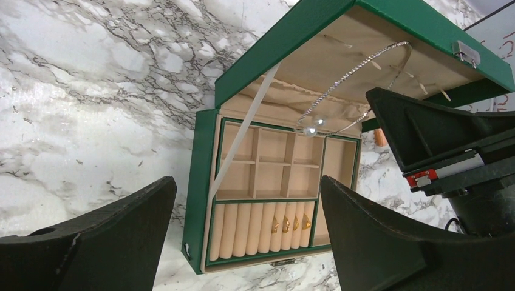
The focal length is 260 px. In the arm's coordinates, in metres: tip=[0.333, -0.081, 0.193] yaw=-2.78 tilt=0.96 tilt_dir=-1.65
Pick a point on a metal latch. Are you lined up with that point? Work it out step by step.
Metal latch: at (464, 51)
Going straight down, the gripper lands at: (170, 159)
Gap right in the picture ≈ 0.136 m
Gap up in the picture ≈ 0.082 m
Picture right, in the arm's axes = (cos(yaw), sin(yaw)) = (cos(-2.78), sin(-2.78)) = (-0.935, -0.354)
Picture up, in the arm's axes = (-sin(yaw), cos(yaw)) = (0.354, -0.935)
Move = gap right × picture right + gap up × picture up = 0.136 × (-0.935, -0.354) + 0.082 × (0.354, -0.935) = (-0.098, -0.125) m
Goal = tip + move = (0.333, -0.081) + (-0.098, -0.125) = (0.235, -0.206) m
Distance to move = √((-0.098)² + (-0.125)²) = 0.159 m
Lined up (within 0.02 m)? 0.159 ≥ 0.02, so no
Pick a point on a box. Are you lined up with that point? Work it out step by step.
Box: at (254, 227)
Going straight down, the gripper lands at: (170, 159)
Gap right in the picture ≈ 0.082 m
Gap up in the picture ≈ -0.078 m
Picture right, in the arm's axes = (cos(yaw), sin(yaw)) = (cos(-2.78), sin(-2.78)) = (-0.935, -0.354)
Picture up, in the arm's axes = (-sin(yaw), cos(yaw)) = (0.354, -0.935)
Move = gap right × picture right + gap up × picture up = 0.082 × (-0.935, -0.354) + (-0.078) × (0.354, -0.935) = (-0.104, 0.044) m
Goal = tip + move = (0.333, -0.081) + (-0.104, 0.044) = (0.229, -0.037) m
Distance to move = √((-0.104)² + 0.044²) = 0.113 m
Lined up (within 0.02 m)? 0.113 ≥ 0.02, so no
